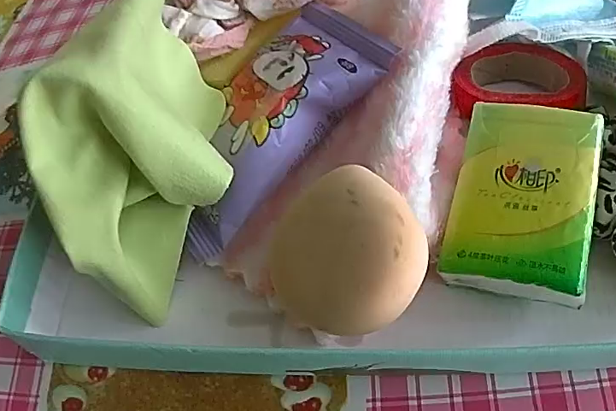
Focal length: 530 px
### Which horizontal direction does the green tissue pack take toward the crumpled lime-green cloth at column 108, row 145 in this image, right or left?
left

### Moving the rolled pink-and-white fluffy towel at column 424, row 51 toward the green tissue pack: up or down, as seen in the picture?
down

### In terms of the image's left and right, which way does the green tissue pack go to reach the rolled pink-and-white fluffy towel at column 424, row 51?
left

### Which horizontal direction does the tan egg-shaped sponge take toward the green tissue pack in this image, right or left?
right

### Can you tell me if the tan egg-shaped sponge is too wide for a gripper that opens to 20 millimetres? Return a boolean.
true

